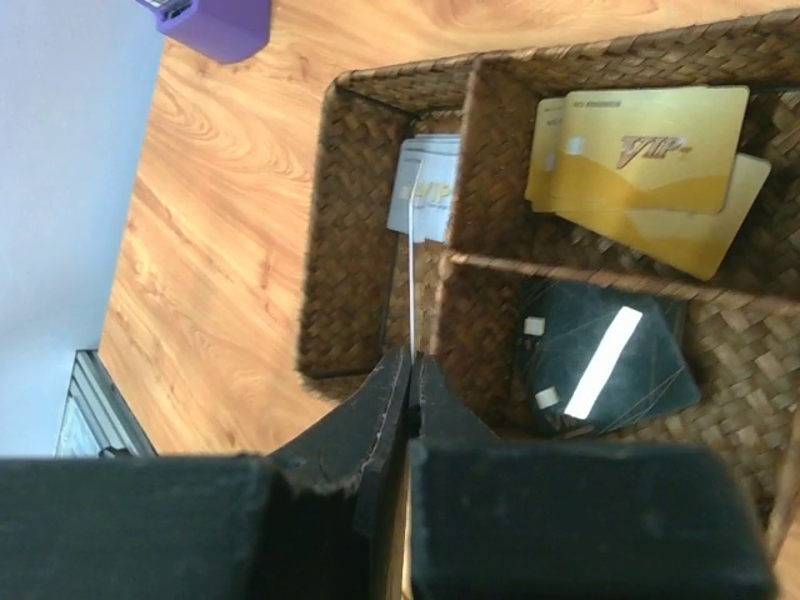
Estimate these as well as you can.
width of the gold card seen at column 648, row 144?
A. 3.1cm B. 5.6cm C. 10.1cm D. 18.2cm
B.
